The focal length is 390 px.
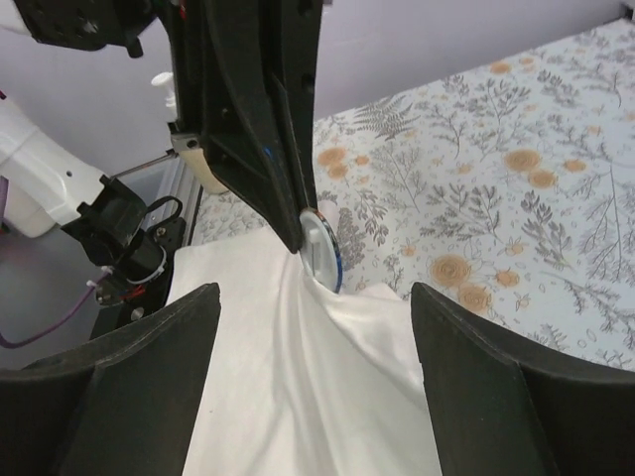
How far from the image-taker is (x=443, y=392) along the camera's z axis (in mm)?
111

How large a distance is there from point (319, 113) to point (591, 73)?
42.7 centimetres

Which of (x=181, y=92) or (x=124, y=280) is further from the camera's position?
(x=124, y=280)

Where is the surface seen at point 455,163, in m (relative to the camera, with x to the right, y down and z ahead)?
(0.179, -0.103, 0.503)

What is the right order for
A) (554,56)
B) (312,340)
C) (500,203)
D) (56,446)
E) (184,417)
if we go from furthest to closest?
(554,56), (500,203), (312,340), (184,417), (56,446)

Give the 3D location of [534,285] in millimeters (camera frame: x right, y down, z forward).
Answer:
(204, 40, 364)

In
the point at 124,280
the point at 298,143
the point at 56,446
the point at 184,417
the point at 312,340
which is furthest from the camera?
the point at 124,280

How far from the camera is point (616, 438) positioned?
51 mm

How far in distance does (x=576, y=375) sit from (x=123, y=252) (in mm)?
514

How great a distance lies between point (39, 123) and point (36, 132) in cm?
39.5

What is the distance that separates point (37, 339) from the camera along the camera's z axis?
0.54 metres

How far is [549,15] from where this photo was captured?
0.63 meters

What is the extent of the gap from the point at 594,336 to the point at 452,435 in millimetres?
290

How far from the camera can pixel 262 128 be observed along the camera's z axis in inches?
7.14

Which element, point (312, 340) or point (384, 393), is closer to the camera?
point (384, 393)

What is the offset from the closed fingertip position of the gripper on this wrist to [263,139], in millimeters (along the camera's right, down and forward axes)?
(-24, -67, 33)

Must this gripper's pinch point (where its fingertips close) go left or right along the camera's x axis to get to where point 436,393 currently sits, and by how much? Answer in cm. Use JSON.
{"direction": "right", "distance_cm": 3.7}

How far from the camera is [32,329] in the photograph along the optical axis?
572 millimetres

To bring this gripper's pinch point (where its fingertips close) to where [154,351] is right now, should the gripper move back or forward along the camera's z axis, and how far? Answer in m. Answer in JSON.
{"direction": "back", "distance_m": 0.058}

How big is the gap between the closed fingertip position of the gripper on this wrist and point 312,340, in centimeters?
26.4

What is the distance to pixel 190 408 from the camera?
4.55 inches

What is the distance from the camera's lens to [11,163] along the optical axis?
39.2cm

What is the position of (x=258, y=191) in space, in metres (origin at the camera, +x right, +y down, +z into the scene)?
(-0.032, -0.027, 0.212)

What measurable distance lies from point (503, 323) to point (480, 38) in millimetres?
528

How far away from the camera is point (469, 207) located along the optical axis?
1.472ft

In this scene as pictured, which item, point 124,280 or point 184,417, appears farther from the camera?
point 124,280

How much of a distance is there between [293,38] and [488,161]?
383 millimetres
